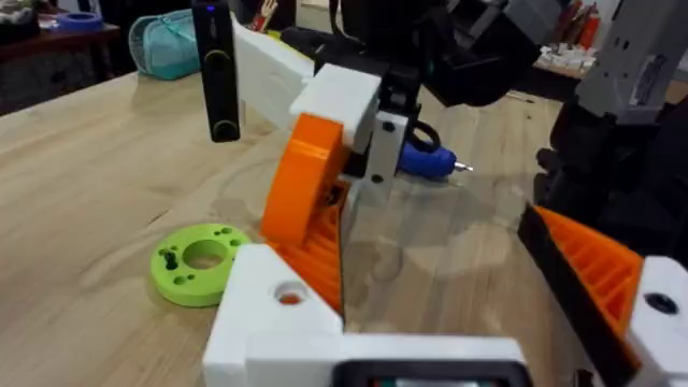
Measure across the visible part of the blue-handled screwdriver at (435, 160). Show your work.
Actual span: about 3.8 cm
Opposite edges: (434, 177), (437, 149)
Span in the image = sqrt((437 - 434)^2 + (177 - 149)^2) = 28 px
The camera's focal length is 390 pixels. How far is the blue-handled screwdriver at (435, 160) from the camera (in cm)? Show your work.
Depth = focal length * actual span / span in the image = 390 * 3.8 / 28 = 52.9 cm
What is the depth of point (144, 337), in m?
0.297
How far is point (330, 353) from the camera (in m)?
0.067
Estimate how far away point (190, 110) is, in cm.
61.3
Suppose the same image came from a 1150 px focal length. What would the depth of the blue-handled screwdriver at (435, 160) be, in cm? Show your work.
Depth = focal length * actual span / span in the image = 1150 * 3.8 / 28 = 156.1 cm
